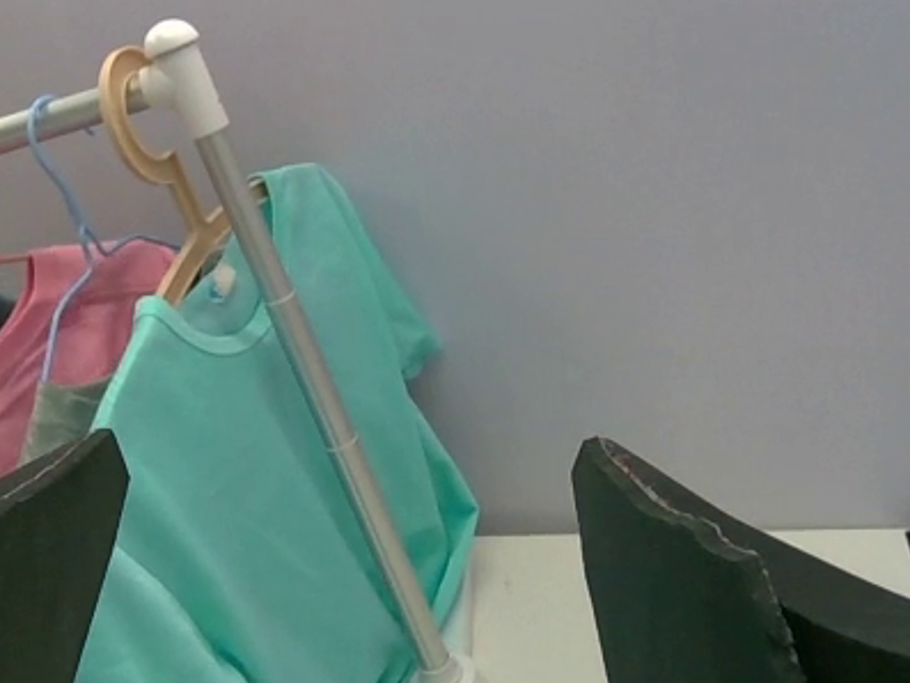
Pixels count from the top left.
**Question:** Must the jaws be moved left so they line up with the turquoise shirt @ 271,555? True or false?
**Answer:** true

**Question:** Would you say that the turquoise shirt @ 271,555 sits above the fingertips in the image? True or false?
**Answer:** false

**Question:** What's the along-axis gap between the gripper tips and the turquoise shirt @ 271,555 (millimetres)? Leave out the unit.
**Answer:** 185

